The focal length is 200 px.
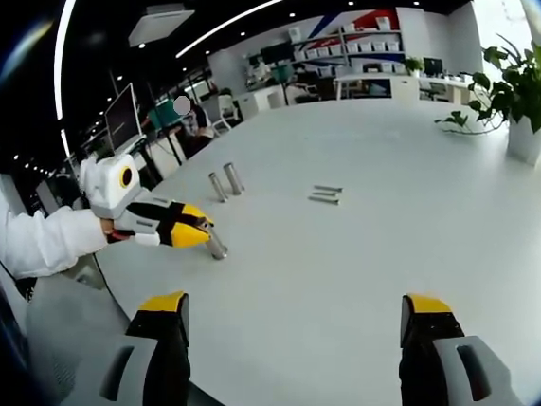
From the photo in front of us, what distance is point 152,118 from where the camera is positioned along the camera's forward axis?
1710 millimetres

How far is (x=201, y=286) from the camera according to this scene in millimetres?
243

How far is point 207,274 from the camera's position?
256mm

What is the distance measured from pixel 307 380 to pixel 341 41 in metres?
5.74

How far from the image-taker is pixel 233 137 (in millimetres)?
819

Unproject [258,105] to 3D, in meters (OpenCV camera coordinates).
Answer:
(-0.240, -1.725, 3.283)

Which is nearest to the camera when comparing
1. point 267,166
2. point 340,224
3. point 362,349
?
point 362,349

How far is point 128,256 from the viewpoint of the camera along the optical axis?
353mm

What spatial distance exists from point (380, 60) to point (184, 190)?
533.3 cm

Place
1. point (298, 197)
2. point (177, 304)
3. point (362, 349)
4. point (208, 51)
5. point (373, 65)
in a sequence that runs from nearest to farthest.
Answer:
1. point (177, 304)
2. point (362, 349)
3. point (298, 197)
4. point (373, 65)
5. point (208, 51)

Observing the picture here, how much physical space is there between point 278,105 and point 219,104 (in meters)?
1.60

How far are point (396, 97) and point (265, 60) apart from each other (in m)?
2.69

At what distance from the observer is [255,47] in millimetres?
4464

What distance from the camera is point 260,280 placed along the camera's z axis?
0.744ft

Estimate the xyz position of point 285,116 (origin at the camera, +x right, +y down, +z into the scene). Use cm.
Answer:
(6.6, -40.6, 88.0)

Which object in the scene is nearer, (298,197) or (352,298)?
(352,298)

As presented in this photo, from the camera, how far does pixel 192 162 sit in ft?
2.33

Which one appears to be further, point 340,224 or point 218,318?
point 340,224

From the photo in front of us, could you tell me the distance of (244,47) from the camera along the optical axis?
14.765 feet

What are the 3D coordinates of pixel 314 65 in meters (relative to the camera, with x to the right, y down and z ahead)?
(1.092, -3.686, 4.395)

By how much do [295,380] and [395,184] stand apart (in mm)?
312

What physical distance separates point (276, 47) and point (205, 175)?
397.5 cm

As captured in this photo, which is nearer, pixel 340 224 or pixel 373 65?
pixel 340 224
